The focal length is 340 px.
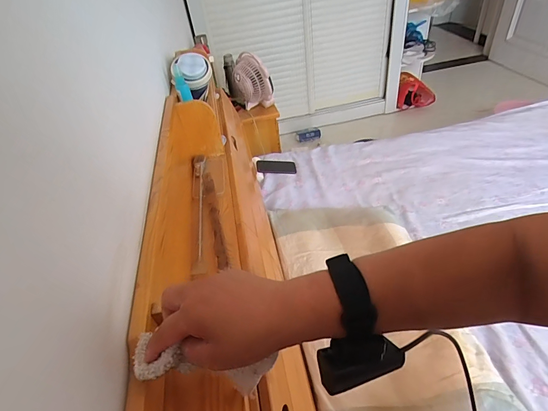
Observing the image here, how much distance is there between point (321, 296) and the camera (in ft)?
0.880

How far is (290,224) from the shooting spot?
1023 mm

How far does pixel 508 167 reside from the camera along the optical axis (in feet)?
4.100

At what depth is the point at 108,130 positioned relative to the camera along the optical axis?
1.526m

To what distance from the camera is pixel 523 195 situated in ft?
3.794

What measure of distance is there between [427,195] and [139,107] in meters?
1.296

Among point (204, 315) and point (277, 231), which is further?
point (277, 231)

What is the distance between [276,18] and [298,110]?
1.908ft

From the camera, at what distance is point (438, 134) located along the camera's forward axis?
1387 mm

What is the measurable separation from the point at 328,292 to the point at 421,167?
116.2 centimetres

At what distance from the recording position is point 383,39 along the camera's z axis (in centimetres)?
215.0

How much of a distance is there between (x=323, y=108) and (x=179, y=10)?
3.590ft

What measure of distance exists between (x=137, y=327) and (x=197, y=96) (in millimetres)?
686

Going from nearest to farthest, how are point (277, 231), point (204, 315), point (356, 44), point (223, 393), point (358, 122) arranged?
point (204, 315), point (223, 393), point (277, 231), point (356, 44), point (358, 122)

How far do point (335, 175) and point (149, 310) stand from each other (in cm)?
102.1

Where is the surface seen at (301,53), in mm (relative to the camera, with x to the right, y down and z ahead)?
(172, -938, 2074)

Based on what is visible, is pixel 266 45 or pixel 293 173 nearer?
pixel 293 173

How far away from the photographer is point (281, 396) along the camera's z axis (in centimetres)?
45.2

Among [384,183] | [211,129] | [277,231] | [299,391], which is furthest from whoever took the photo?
[384,183]

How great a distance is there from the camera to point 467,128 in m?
1.410

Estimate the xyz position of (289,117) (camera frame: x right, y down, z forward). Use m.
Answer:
(0.108, -0.616, 2.349)

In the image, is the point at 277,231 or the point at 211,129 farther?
the point at 277,231

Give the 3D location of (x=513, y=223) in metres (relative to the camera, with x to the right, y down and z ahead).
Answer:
(0.197, 0.015, 0.277)
